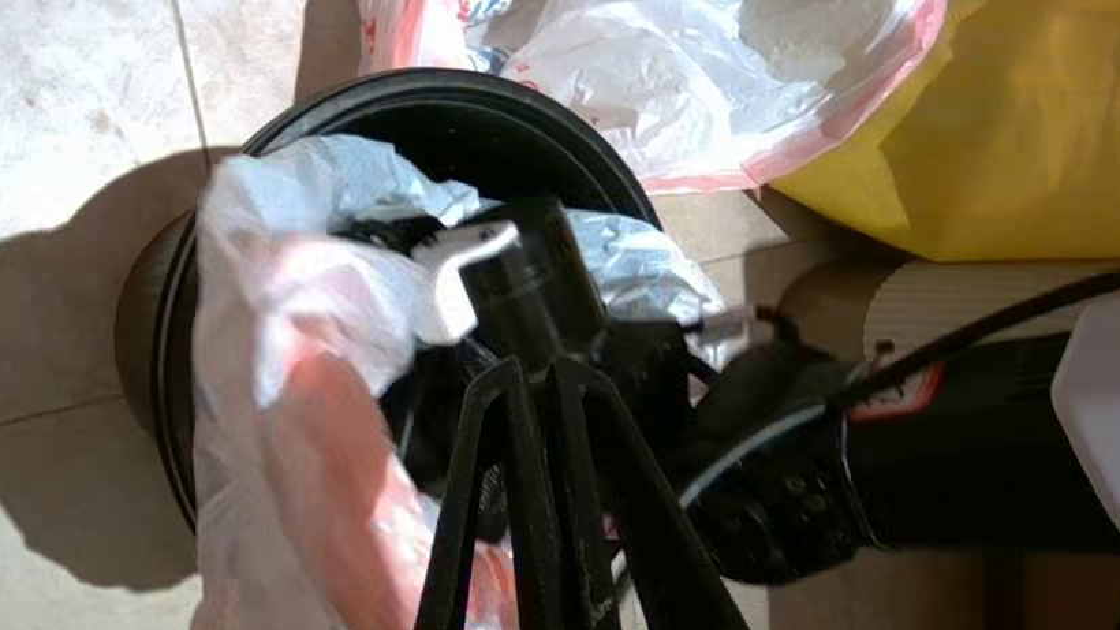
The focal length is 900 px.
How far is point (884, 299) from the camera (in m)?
0.700
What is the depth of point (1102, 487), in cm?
19.8
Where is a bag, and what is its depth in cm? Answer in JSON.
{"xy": [721, 37], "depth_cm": 49.5}
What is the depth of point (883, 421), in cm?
23.7
